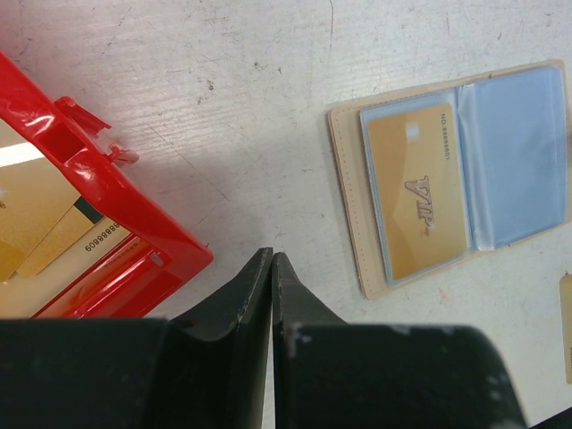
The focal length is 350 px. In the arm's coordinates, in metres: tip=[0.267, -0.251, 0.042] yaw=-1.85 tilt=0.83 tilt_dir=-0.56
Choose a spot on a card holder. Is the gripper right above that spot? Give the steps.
Card holder: at (505, 178)
Going straight down, the gripper lands at: (258, 247)
Gap right in the picture ≈ 0.143 m
Gap up in the picture ≈ 0.037 m
Picture right, in the arm's axes = (cos(yaw), sin(yaw)) = (cos(-1.85), sin(-1.85)) = (-0.276, -0.961)
Picture up, in the arm's axes = (-sin(yaw), cos(yaw)) = (0.961, -0.276)
Move = gap right * picture right + gap up * picture up = 0.143 * (-0.276, -0.961) + 0.037 * (0.961, -0.276) = (-0.004, -0.148) m
New position = tip + move = (0.267, -0.251) + (-0.004, -0.148) = (0.263, -0.399) m
Distance to move = sqrt((-0.004)^2 + (-0.148)^2) = 0.148 m
Lined up (within 0.02 m)? 0.148 >= 0.02, so no
